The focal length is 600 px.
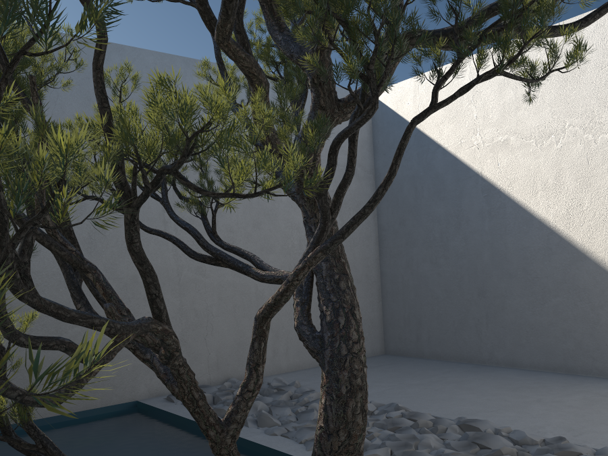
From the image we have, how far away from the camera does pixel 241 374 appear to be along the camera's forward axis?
201 inches

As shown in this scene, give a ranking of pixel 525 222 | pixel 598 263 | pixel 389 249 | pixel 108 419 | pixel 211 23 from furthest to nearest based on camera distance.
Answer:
pixel 389 249
pixel 525 222
pixel 598 263
pixel 108 419
pixel 211 23

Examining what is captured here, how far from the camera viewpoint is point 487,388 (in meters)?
4.25

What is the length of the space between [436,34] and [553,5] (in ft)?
1.58

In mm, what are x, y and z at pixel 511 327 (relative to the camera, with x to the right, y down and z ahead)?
(1768, 846, 5018)

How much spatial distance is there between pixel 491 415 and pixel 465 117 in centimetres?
287

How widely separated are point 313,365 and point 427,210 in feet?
6.06

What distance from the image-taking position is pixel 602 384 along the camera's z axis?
417cm

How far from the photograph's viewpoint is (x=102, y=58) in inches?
42.5

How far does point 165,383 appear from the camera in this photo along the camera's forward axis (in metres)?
1.63

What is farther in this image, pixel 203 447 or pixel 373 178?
pixel 373 178

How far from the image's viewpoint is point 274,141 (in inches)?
74.9

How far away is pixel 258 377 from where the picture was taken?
1.69 metres

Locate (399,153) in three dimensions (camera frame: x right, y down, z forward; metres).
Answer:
(0.23, -0.18, 1.45)

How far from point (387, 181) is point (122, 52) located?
12.6 ft

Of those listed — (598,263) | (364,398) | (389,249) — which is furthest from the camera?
(389,249)

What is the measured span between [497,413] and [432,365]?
5.90 ft

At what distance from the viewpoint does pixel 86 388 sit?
14.1 ft

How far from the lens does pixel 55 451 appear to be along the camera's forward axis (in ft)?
5.13

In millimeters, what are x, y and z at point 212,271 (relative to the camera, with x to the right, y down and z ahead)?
(-773, 368, 5030)

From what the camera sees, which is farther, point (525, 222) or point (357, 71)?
point (525, 222)

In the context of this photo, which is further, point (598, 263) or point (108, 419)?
point (598, 263)

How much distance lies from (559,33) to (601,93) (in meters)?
3.17
